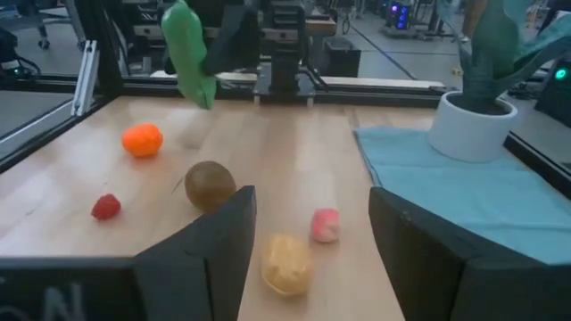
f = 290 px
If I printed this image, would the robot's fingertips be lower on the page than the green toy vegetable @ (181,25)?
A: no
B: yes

B

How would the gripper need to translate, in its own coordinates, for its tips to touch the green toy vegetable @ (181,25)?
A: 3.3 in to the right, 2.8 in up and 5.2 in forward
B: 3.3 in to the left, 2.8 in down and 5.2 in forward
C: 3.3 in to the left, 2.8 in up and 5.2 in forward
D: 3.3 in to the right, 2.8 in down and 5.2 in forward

C

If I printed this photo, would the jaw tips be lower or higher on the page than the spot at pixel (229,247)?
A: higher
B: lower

A

